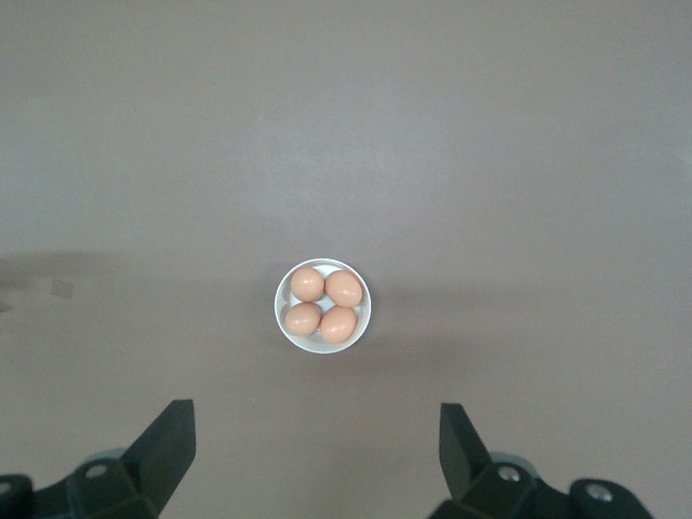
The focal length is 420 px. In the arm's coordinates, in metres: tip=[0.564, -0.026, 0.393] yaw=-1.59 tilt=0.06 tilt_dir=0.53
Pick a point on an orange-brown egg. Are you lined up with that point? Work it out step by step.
Orange-brown egg: at (304, 316)
Spot straight below the gripper: (345, 290)
Gap right in the image: about -0.052 m
Gap up in the image: about -0.032 m
Image right, in the arm's axes = (cos(yaw), sin(yaw)) = (cos(-1.59), sin(-1.59)) = (-0.019, -1.000)
Image up, in the arm's axes = (-sin(yaw), cos(yaw)) = (1.000, -0.019)
Move = gap right * image right + gap up * image up = -0.052 * (-0.019, -1.000) + (-0.032) * (1.000, -0.019) = (-0.031, 0.053) m
Target = tip + move = (0.564, -0.026) + (-0.031, 0.053) = (0.533, 0.027) m
Length of the move = sqrt((-0.031)^2 + 0.053^2) = 0.061 m
Lined up (within 0.02 m)? 0.061 >= 0.02, so no
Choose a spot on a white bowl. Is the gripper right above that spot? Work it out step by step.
White bowl: at (314, 343)
Spot straight below the gripper: (345, 290)
Gap right in the image: about -0.043 m
Gap up in the image: about -0.071 m
Image right, in the arm's axes = (cos(yaw), sin(yaw)) = (cos(-1.59), sin(-1.59)) = (-0.019, -1.000)
Image up, in the arm's axes = (-sin(yaw), cos(yaw)) = (1.000, -0.019)
Move = gap right * image right + gap up * image up = -0.043 * (-0.019, -1.000) + (-0.071) * (1.000, -0.019) = (-0.070, 0.044) m
Target = tip + move = (0.564, -0.026) + (-0.070, 0.044) = (0.494, 0.018) m
Length of the move = sqrt((-0.070)^2 + 0.044^2) = 0.083 m
Lined up (within 0.02 m)? 0.083 >= 0.02, so no
